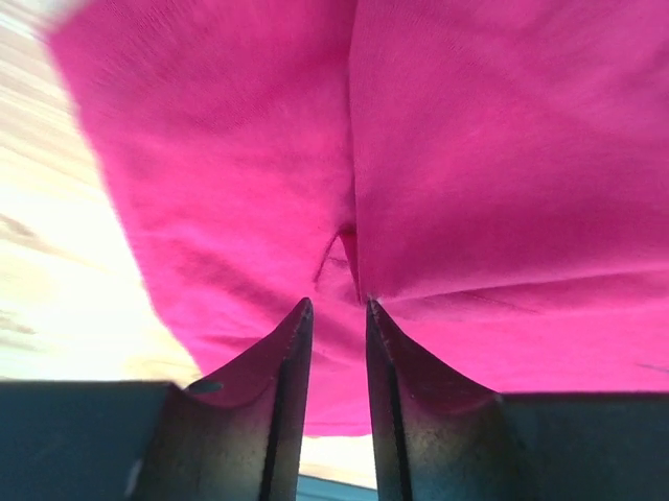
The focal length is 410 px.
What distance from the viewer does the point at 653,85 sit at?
113 mm

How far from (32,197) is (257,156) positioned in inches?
3.62

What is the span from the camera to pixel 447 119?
124 mm

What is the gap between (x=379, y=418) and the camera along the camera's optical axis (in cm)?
9.3

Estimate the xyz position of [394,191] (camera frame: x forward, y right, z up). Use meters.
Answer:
(0.144, 0.019, 0.022)

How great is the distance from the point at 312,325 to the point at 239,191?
0.184 feet

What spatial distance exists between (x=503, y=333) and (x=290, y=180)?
0.144 m

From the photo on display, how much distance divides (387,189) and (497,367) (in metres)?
0.156

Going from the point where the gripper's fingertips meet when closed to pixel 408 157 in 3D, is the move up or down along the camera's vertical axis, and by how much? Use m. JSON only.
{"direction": "up", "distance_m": 0.052}

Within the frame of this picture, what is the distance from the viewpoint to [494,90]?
0.384 ft

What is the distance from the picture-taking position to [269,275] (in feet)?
0.610

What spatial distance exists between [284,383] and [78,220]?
0.438ft

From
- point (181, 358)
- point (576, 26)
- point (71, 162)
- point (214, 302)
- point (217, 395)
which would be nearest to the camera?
point (217, 395)

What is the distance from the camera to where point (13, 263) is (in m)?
0.184

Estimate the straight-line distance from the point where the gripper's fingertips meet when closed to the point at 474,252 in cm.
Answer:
5.7

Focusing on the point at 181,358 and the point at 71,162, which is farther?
the point at 181,358

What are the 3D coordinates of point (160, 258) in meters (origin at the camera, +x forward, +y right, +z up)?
(0.177, -0.079, -0.002)

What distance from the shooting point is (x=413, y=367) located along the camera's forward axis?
0.085 meters

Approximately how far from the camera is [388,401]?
8.0 centimetres

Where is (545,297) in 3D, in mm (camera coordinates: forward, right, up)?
(182, 91, -20)

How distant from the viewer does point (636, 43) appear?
0.345 feet

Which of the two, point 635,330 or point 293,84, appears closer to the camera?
point 293,84

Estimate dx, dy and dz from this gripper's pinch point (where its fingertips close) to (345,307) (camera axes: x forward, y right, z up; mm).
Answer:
(53, 3, -6)

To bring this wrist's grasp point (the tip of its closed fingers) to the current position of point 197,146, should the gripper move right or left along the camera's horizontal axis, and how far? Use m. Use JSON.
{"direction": "left", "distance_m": 0.047}

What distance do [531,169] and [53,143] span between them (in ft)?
0.528

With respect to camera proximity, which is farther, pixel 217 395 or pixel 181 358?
pixel 181 358

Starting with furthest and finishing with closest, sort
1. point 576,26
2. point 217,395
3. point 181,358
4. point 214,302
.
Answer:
point 181,358 → point 214,302 → point 576,26 → point 217,395
